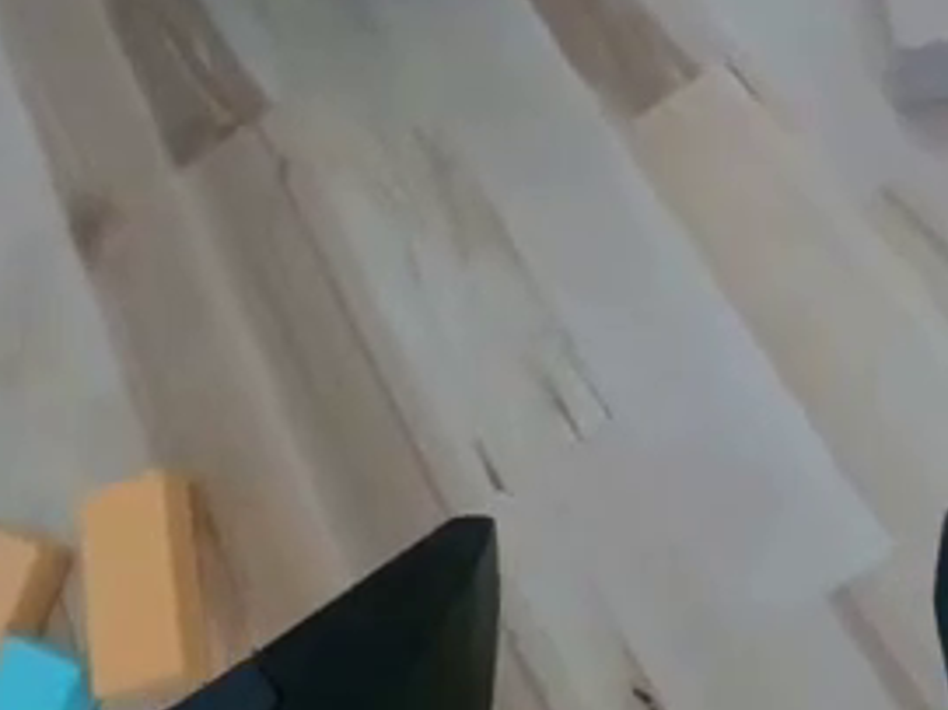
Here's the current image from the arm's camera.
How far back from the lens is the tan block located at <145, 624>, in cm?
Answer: 31.9 cm.
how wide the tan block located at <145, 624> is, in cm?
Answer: 3.3 cm.
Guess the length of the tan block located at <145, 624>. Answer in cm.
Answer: 6.2 cm.
